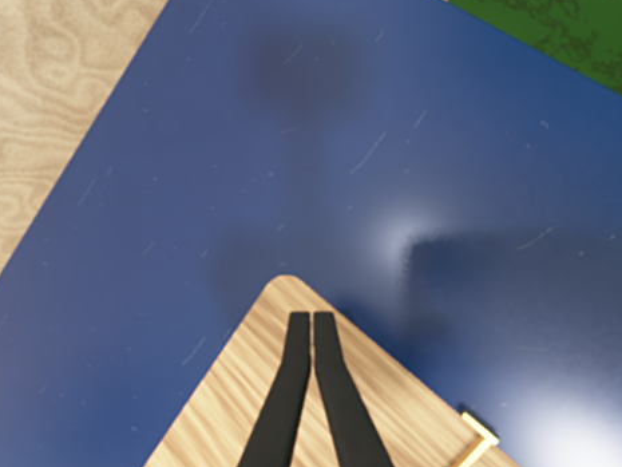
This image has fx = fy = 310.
Tell me which is closer to the gripper: the point at (51, 84) or the hex key at (468, 455).
(A) the hex key at (468, 455) (B) the point at (51, 84)
Answer: A
Estimate how much forward motion is left before the fingertips draw even with the point at (133, 23).
(A) 38.2 centimeters (B) 22.1 centimeters
Answer: B
To grab the point at (133, 23), do I steer left or right?
(A) left (B) right
Answer: A
vertical gripper-frame offset to the point at (133, 23)?
(A) 14.0 centimeters down (B) 14.0 centimeters up
Answer: B
